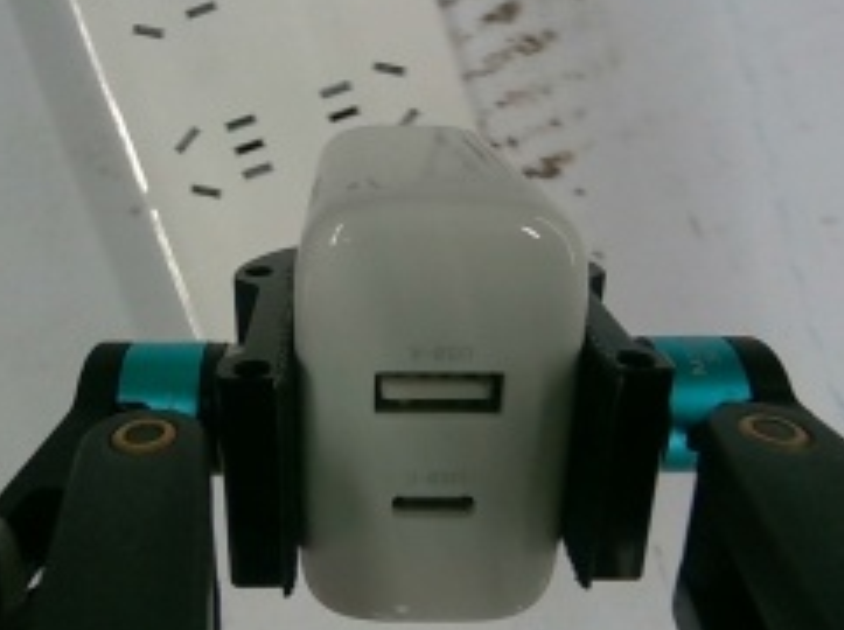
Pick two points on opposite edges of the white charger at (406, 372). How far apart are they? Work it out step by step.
True span ≈ 3.0 cm
Opposite edges: (302, 372), (572, 372)
Span in pixels = 572 − 302 = 270 px
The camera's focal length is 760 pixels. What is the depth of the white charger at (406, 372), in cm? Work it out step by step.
Depth = focal length × true span / span in pixels = 760 × 3.0 / 270 = 8.4 cm
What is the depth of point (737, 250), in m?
0.221
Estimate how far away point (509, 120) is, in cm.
21.7
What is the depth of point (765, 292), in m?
0.222
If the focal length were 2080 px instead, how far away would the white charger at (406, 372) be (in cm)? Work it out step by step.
Depth = focal length × true span / span in pixels = 2080 × 3.0 / 270 = 23.1 cm
